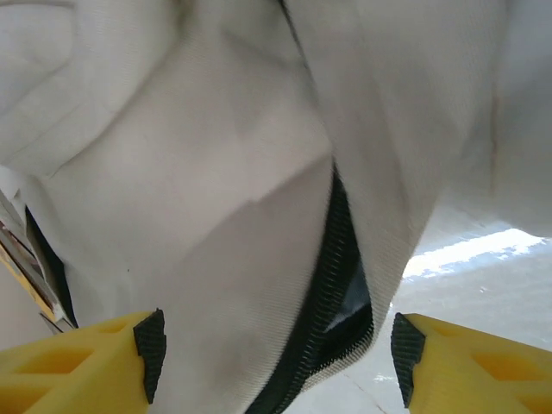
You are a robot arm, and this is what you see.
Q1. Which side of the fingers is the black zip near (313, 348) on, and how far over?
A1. right: 1.3 centimetres

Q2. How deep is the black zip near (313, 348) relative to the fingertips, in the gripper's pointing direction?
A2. 1.7 centimetres

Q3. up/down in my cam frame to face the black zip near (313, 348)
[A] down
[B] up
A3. A

